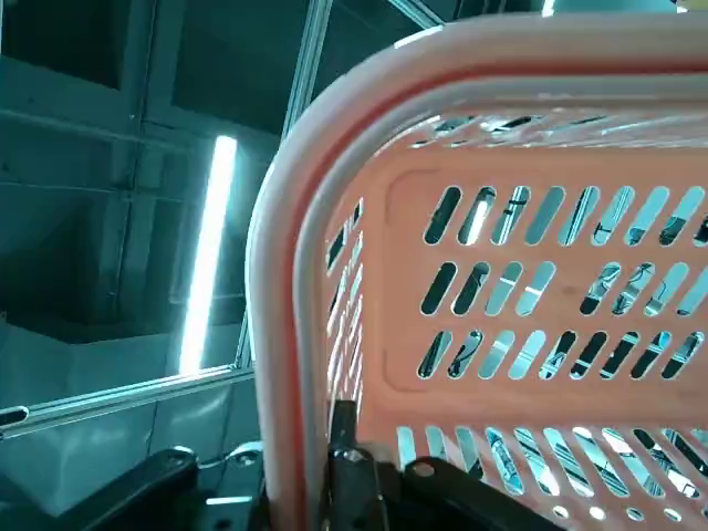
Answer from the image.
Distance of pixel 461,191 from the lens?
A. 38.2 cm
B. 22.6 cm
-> B
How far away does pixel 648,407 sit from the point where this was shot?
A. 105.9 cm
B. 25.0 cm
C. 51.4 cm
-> B
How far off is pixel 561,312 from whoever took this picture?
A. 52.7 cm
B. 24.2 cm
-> B
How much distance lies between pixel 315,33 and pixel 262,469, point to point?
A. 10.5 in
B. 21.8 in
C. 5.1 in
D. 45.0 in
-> D
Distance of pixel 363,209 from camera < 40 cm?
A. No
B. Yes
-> B
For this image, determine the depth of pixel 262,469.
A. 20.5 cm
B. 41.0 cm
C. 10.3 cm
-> C
